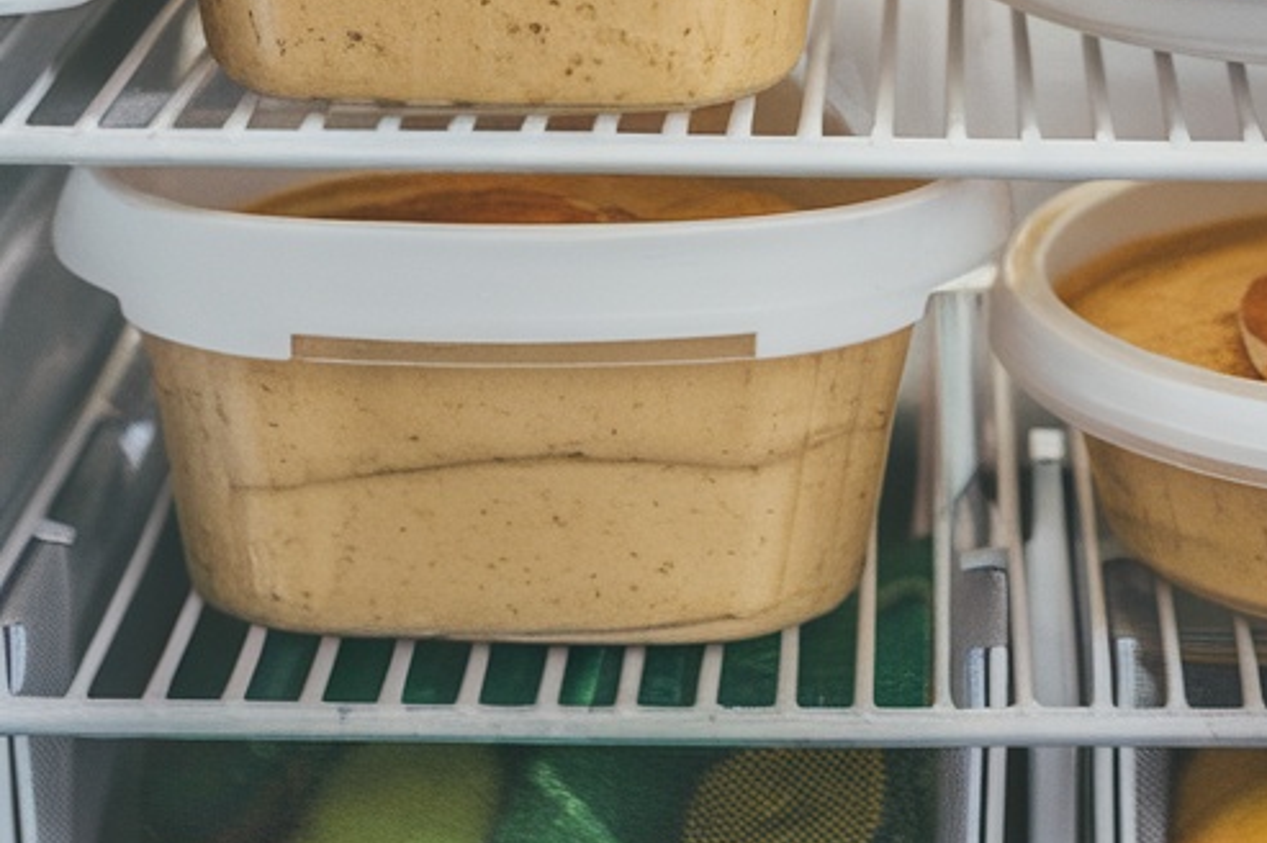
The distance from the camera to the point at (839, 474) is one hundred four centimetres.
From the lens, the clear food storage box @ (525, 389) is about one hundred one centimetres away.
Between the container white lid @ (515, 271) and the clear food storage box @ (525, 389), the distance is three centimetres.
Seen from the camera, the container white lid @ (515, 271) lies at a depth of one hundred centimetres.
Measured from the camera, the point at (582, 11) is ninety-nine centimetres away.
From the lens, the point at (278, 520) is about one hundred three centimetres away.
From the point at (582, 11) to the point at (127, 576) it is nineteen centimetres.
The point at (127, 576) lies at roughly one hundred eight centimetres from the camera.
